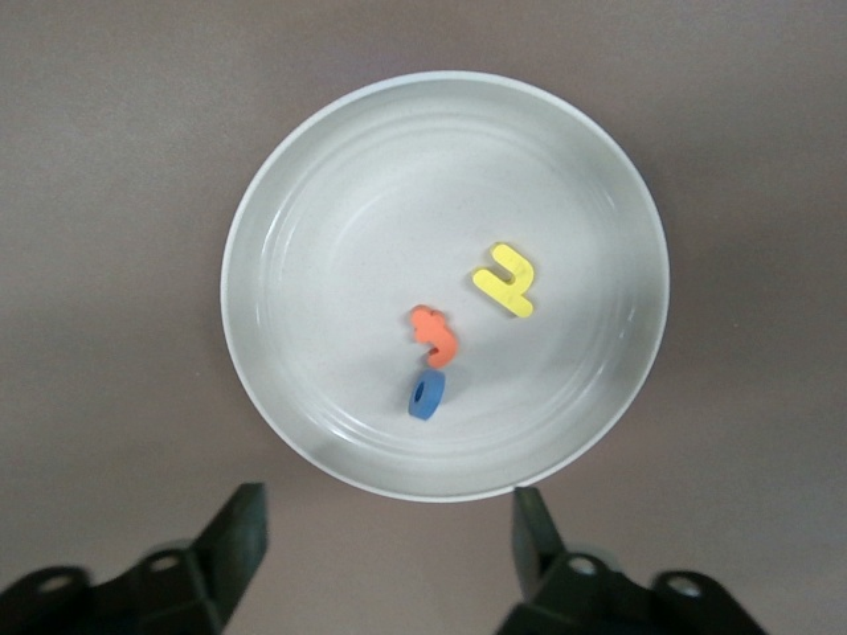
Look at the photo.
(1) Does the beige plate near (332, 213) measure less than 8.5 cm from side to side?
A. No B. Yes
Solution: A
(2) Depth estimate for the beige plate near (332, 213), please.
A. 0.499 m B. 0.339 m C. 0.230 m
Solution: C
